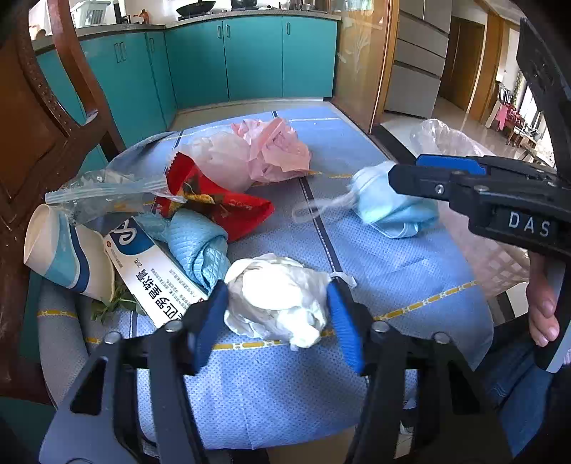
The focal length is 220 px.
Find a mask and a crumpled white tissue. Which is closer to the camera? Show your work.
Mask: at (388, 211), depth ≈ 14.7 cm
Crumpled white tissue: at (274, 296), depth ≈ 10.6 cm
Depths: 10.6 < 14.7
Closer: crumpled white tissue
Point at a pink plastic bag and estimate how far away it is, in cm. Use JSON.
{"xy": [271, 150], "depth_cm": 16.8}
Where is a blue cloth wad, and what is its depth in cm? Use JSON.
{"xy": [200, 246], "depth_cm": 13.9}
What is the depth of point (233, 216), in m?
0.166
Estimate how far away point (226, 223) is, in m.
0.169
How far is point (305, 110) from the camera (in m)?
0.360
